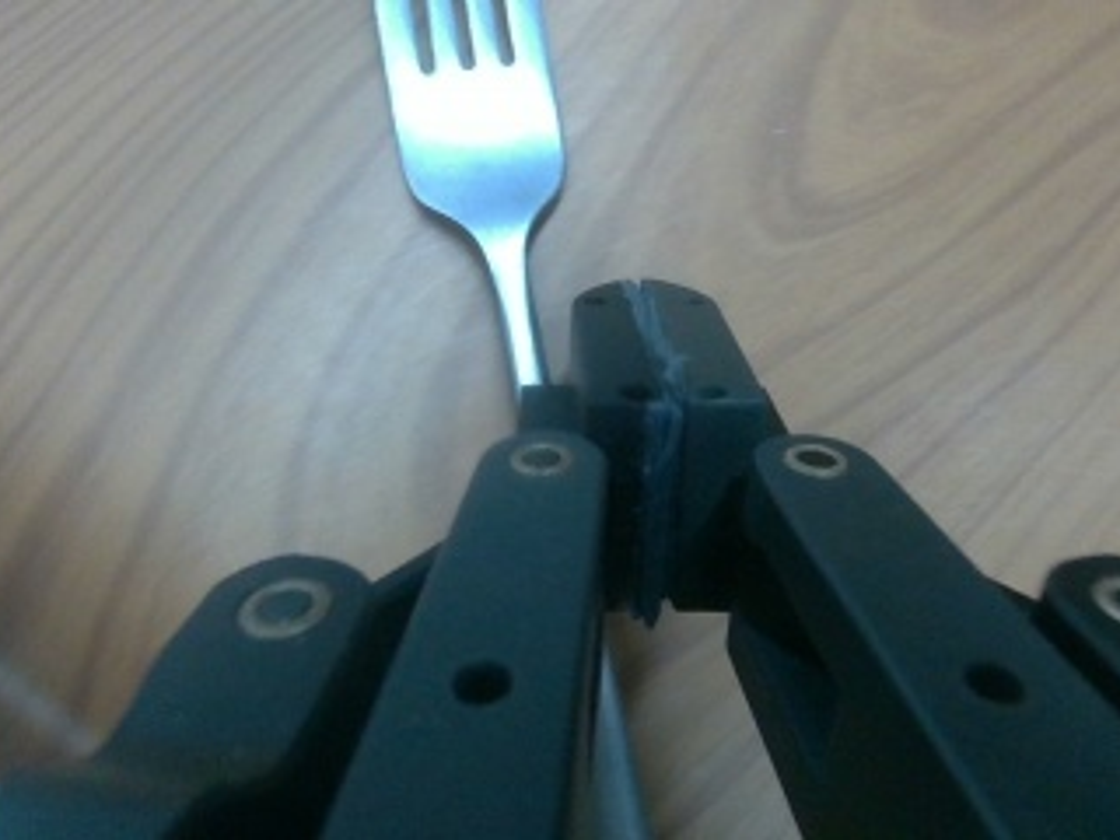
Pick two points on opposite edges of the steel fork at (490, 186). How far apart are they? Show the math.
True span: about 2.1 cm
Edge pixels: (419, 198), (561, 175)
Apparent span = sqrt((561 - 419)^2 + (198 - 175)^2) = 144 px
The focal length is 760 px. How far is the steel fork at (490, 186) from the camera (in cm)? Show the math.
Depth = focal length * true span / apparent span = 760 * 2.1 / 144 = 11.1 cm
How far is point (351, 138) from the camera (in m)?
0.110
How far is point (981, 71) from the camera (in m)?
0.125
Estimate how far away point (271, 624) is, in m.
0.061
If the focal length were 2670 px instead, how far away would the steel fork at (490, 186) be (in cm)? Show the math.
Depth = focal length * true span / apparent span = 2670 * 2.1 / 144 = 38.9 cm
